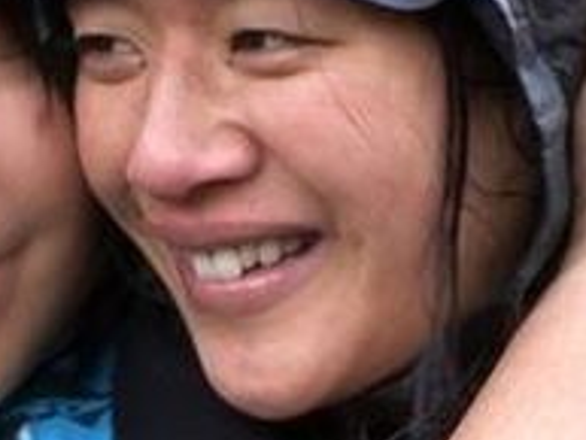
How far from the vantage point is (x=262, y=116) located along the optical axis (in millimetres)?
1917

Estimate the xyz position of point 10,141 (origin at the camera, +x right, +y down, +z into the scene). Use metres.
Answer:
(-0.18, -0.05, 2.07)

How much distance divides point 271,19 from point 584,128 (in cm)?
22

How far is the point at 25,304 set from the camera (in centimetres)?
214

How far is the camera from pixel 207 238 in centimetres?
196

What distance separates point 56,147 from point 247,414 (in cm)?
21

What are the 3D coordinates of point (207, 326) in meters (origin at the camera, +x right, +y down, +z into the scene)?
(-0.05, 0.06, 2.02)

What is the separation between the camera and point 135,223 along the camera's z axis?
2.03 metres

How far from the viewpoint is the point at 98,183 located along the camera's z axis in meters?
2.04

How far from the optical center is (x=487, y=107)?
1.96m

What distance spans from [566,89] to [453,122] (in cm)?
8

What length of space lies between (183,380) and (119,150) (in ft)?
0.61

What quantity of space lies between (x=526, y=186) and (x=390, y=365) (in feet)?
0.44

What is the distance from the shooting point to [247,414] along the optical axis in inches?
80.7

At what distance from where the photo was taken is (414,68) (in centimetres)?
192

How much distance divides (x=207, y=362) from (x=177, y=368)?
94 millimetres

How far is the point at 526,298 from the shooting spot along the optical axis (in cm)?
205

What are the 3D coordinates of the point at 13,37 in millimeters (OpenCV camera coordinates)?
(-173, -113, 2057)
